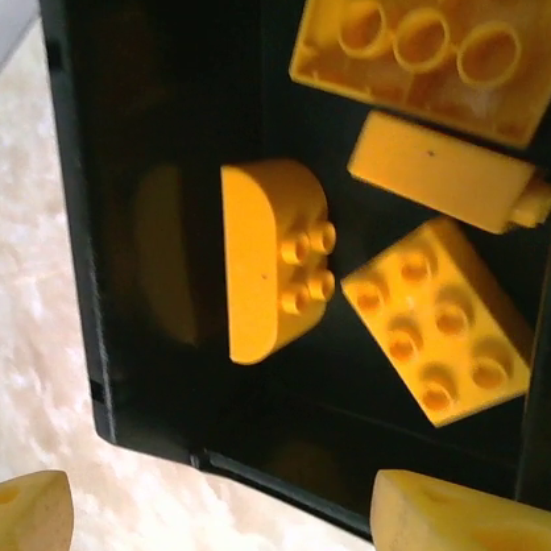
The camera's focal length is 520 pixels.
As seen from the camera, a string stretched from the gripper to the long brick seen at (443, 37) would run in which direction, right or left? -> Right
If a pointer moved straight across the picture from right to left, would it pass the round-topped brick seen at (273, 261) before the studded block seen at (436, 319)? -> No
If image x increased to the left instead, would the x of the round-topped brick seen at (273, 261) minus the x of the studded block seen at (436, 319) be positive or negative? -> Positive
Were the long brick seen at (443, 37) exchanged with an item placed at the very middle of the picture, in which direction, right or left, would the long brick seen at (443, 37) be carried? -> Left
